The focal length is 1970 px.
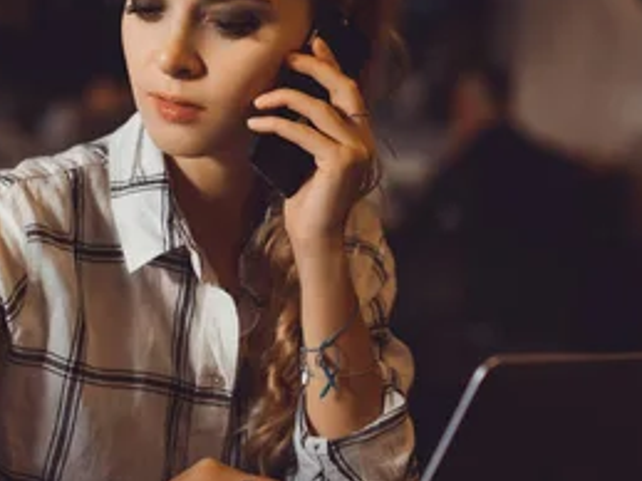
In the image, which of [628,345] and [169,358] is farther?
[628,345]

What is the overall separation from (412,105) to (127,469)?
22.2 ft

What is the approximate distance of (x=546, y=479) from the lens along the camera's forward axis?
1343mm

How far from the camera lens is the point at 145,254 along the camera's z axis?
76.8 inches

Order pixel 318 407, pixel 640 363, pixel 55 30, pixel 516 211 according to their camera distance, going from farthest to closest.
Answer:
pixel 55 30 > pixel 516 211 > pixel 318 407 > pixel 640 363

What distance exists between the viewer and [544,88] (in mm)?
8217

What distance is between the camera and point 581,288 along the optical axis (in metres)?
6.95

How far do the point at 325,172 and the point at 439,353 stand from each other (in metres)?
2.59

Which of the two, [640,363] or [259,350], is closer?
[640,363]

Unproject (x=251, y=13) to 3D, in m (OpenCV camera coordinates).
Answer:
(-0.07, -0.21, 1.86)

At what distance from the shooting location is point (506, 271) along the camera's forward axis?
6851 mm

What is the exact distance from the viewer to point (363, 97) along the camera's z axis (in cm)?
203

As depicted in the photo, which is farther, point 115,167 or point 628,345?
point 628,345

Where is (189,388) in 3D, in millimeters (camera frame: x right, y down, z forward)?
(-133, 149, 1989)

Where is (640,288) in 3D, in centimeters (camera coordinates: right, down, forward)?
(115, 17, 714)

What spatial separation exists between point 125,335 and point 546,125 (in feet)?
20.8

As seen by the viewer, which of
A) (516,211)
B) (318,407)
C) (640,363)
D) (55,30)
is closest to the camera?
(640,363)

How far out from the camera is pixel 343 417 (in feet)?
6.17

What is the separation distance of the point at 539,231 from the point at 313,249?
5.13 metres

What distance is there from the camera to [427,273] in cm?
698

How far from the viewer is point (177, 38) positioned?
70.9 inches

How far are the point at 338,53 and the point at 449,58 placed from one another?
669cm

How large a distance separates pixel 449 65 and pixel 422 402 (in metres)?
6.25
